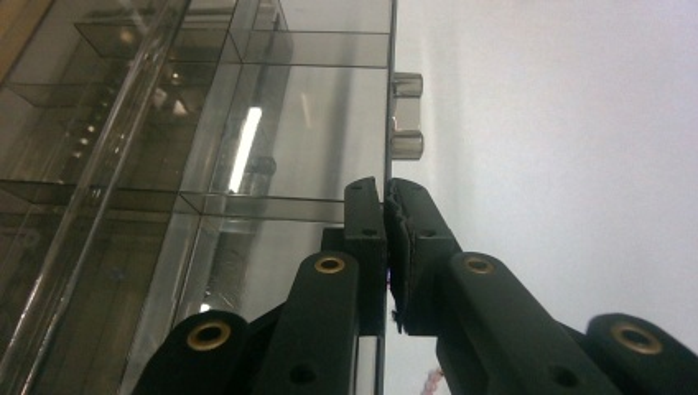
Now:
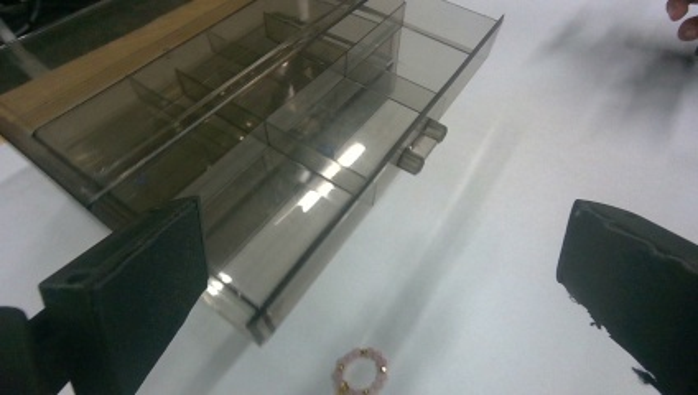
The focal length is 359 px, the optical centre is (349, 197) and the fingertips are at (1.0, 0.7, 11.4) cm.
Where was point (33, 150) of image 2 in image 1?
out of view
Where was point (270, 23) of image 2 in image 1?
[93, 34]
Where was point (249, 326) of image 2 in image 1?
out of view
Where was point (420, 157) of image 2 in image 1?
[416, 133]
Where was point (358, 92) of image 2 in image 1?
[260, 75]
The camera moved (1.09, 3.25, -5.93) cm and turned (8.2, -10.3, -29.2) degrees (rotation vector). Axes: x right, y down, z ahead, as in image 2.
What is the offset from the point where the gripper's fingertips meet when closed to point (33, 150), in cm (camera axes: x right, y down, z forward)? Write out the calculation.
In image 1: out of view, so can't triangulate
Depth ≈ 14.1 cm
Right of the camera = (x − centre x) × depth ÷ focal length = (33 − 349) × 14.1 ÷ 359 = -12.4 cm
Down from the camera = (y − centre y) × depth ÷ focal length = (150 − 197) × 14.1 ÷ 359 = -1.8 cm
Offset = (right, down, depth) − fingertips = (-12.4, -1.8, 14.1) − (1.0, 0.7, 11.4) = (-13.4, -2.5, 2.7) cm
Would closing now pinch that exact spot? no
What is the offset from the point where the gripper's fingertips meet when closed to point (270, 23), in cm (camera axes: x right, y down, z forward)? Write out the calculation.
In image 1: (93, 34)
Lens distortion: small
With the camera's turn undone = (93, 34) rotated by (-8.2, 10.3, 29.2) degrees = (271, 28)
Shift in y = 28 − 23 = 5 px, too small to triangulate
Depth ≈ 31.4 cm
Right of the camera ≈ -6.9 cm
Down from the camera ≈ -15.4 cm
Offset = (right, down, depth) − fingertips = (-6.9, -15.4, 31.4) − (1.0, 0.7, 11.4) = (-7.9, -16.1, 20.0) cm
Would closing now pinch that exact spot? no
